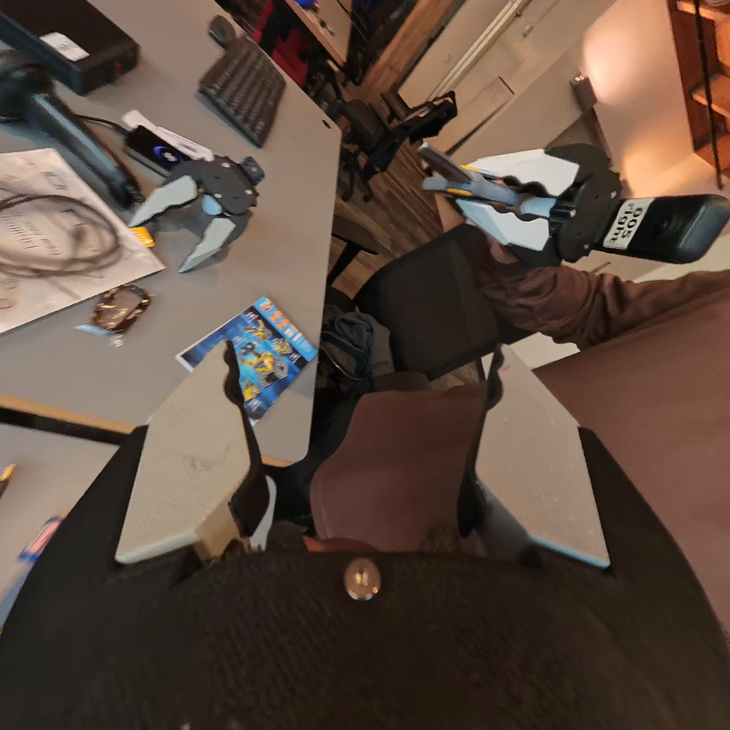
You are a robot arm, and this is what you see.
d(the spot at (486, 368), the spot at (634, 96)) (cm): 475.9
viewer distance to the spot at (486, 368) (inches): 115.8
